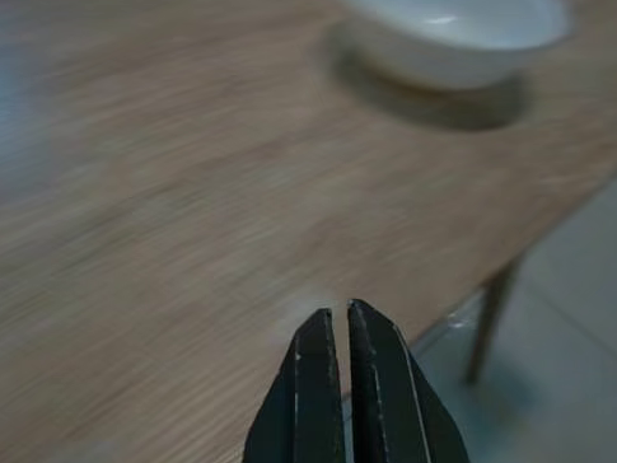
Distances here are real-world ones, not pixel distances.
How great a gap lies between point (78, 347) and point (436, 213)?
0.166 m

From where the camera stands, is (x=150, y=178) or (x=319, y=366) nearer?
(x=319, y=366)

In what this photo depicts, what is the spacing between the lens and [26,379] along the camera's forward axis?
0.570 feet

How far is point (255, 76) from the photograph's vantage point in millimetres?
307

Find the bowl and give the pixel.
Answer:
(448, 17)

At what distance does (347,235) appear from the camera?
0.765 feet

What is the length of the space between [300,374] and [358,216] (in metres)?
0.164

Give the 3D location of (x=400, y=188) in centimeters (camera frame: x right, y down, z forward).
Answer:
(4.5, -2.1, 25.8)

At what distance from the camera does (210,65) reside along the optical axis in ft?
1.015

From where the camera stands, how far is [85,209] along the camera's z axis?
0.226m

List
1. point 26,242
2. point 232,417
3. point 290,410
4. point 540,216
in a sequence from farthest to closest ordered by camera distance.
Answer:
point 540,216 > point 26,242 > point 232,417 > point 290,410

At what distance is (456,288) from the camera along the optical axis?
22.3cm

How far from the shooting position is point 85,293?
20.0 centimetres

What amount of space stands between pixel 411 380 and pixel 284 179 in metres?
0.181

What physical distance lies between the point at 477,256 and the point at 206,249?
120mm

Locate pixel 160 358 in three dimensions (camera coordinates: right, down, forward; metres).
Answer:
(-0.052, 0.045, 0.183)

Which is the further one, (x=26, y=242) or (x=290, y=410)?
(x=26, y=242)

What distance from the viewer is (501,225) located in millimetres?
251
